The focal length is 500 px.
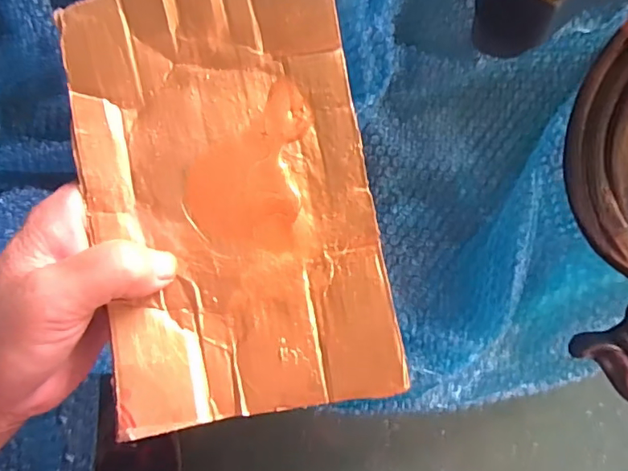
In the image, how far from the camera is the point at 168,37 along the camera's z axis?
190mm

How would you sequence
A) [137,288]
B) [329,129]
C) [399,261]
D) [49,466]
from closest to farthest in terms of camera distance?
[137,288], [329,129], [49,466], [399,261]

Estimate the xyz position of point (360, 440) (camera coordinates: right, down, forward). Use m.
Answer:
(0.045, 0.207, 0.525)

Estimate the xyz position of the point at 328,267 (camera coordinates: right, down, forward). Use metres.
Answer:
(0.005, 0.013, 0.202)

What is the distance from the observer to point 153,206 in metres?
0.198

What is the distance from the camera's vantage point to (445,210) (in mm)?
517

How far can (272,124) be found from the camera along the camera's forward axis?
20.0 centimetres

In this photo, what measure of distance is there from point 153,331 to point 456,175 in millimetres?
391

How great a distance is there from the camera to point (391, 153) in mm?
504

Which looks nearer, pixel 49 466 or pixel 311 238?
pixel 311 238

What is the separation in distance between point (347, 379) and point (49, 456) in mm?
334

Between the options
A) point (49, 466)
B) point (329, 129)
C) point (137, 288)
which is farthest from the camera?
point (49, 466)

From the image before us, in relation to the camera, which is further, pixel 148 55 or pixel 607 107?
pixel 607 107

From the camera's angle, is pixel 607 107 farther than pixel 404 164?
No

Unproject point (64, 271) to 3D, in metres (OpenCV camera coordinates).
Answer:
(-0.089, 0.013, 0.168)

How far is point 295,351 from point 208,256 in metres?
0.051

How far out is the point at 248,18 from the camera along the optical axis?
19.2 cm

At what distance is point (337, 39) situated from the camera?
0.194 metres

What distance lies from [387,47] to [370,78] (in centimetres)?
3.3

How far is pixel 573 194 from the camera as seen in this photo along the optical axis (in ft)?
0.728

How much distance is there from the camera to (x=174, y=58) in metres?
0.194

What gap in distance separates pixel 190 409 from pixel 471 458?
1.346 ft
